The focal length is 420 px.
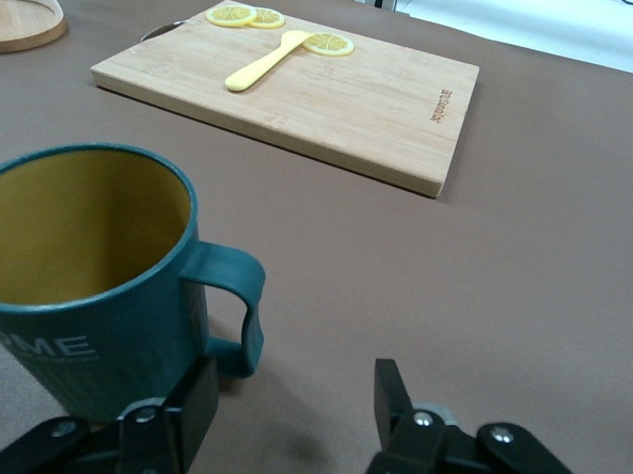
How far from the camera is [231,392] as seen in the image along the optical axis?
0.201 metres

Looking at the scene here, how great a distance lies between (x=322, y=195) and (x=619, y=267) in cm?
21.8

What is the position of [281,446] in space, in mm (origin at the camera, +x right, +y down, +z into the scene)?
(-16, 95, 186)

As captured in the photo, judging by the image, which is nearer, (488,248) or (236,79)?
(488,248)

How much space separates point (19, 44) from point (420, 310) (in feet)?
1.512

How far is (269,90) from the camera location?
1.242 ft

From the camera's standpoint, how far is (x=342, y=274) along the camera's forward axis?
260 mm

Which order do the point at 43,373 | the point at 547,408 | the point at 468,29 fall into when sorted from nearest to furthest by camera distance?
the point at 43,373, the point at 547,408, the point at 468,29

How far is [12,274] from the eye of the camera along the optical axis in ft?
0.543

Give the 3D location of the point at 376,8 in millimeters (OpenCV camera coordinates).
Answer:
(82, -313, 560)

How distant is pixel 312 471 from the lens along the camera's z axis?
0.181 metres

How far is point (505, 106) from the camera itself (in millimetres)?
441

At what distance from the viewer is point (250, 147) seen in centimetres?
34.2

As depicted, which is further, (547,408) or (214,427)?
(547,408)

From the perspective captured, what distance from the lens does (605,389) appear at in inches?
8.73

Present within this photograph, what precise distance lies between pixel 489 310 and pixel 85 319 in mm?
218

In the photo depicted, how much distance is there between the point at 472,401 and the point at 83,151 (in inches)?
8.46

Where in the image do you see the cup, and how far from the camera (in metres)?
(73, 284), 0.199 metres
